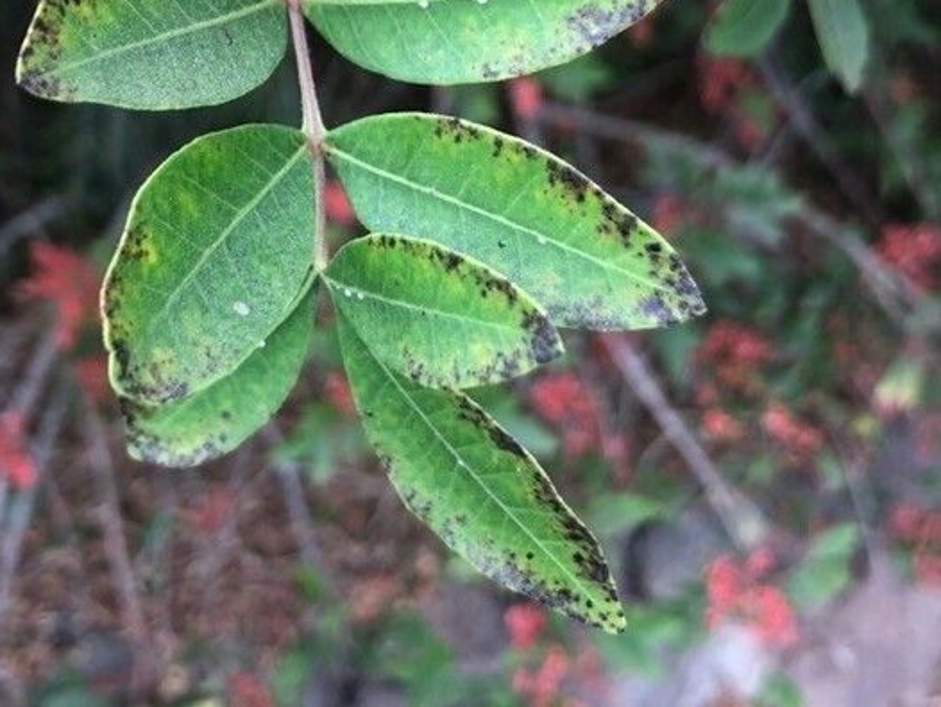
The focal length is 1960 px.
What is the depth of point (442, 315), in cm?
20.2
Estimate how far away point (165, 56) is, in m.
0.204
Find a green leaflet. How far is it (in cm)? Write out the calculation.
Pixel: (514, 217)
Edge pixels: (335, 131), (703, 310)
Size in the image = sqrt((703 - 335)**2 + (310 - 131)**2) = 409 px
Actual size ~ 4.3 cm
Depth = focal length * actual size / size in the image = 1960 * 4.3 / 409 = 20.6 cm
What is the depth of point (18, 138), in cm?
48.3
